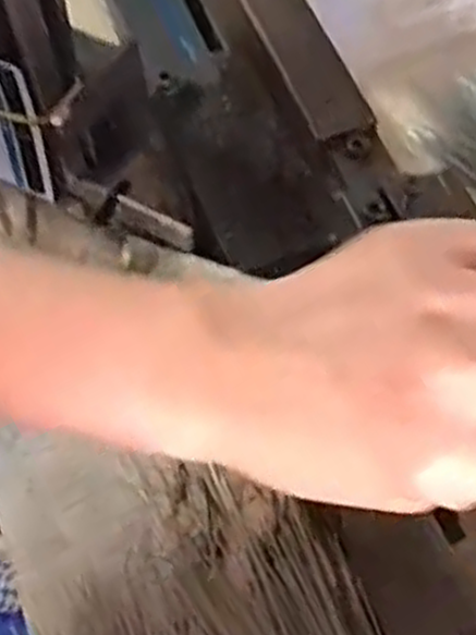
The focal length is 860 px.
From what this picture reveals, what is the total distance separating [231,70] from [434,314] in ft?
1.105

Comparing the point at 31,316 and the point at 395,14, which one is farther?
the point at 395,14

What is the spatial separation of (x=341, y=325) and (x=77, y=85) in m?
0.235

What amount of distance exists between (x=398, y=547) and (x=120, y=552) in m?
0.144

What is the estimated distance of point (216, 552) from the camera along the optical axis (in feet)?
1.461

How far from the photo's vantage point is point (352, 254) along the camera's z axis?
0.247 meters

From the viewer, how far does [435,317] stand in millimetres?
221

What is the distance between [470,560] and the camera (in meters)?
0.396

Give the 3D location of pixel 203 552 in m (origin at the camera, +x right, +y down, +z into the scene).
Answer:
(-0.018, 0.123, 0.447)

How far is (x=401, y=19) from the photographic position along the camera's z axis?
0.559 meters

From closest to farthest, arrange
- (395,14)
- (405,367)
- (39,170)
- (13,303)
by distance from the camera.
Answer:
(405,367) → (13,303) → (39,170) → (395,14)

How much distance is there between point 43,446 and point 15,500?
35mm

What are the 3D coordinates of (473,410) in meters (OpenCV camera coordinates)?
(0.061, 0.024, 0.219)

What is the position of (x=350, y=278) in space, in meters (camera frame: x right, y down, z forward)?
(0.032, -0.011, 0.242)

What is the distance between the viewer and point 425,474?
8.68 inches

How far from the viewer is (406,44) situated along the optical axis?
57.5 cm

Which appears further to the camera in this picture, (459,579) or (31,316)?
(459,579)

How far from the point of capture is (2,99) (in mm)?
414

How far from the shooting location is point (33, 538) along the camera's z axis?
45.1 cm

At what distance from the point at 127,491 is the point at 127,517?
0.014 m

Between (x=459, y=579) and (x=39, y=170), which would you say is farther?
(x=39, y=170)

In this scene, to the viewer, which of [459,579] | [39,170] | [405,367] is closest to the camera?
[405,367]
